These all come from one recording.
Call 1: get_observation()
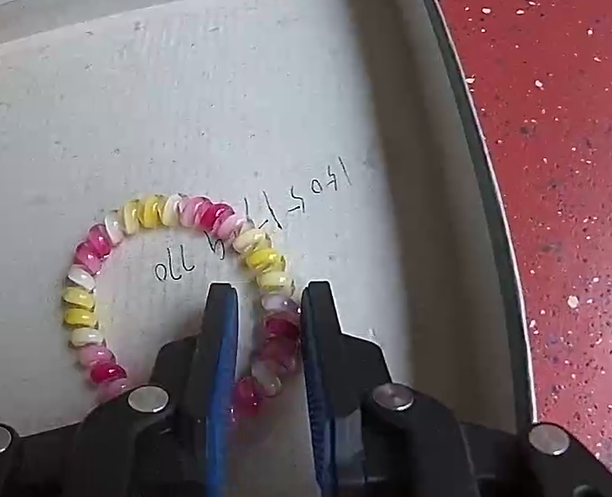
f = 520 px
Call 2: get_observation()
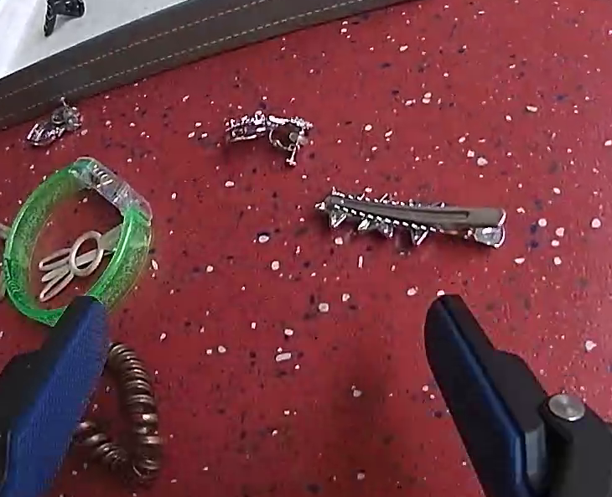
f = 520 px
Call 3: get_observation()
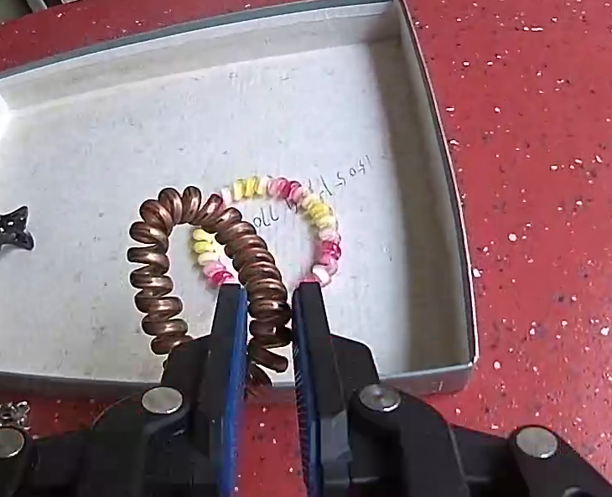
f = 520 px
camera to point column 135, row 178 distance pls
approximately 27.1 centimetres

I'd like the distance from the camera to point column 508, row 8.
approximately 29.0 centimetres

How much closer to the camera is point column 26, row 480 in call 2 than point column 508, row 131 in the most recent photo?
17.8 centimetres

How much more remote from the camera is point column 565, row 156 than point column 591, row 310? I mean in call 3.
approximately 3.7 centimetres

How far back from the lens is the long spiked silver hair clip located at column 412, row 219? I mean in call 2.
approximately 16.2 centimetres

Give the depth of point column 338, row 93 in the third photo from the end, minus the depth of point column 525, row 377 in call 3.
-2.6 centimetres

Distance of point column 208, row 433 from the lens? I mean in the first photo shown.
approximately 7.5 centimetres

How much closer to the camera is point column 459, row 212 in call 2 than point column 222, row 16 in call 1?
2.9 centimetres

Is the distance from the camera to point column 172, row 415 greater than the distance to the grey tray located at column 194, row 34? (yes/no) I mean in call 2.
no

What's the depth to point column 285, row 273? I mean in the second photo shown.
approximately 17.7 centimetres

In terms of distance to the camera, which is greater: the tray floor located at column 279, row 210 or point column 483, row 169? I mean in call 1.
the tray floor located at column 279, row 210

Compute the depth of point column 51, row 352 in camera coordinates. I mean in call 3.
approximately 22.8 centimetres

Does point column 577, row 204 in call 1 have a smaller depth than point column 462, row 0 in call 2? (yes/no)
yes

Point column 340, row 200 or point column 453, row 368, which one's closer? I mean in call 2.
point column 453, row 368

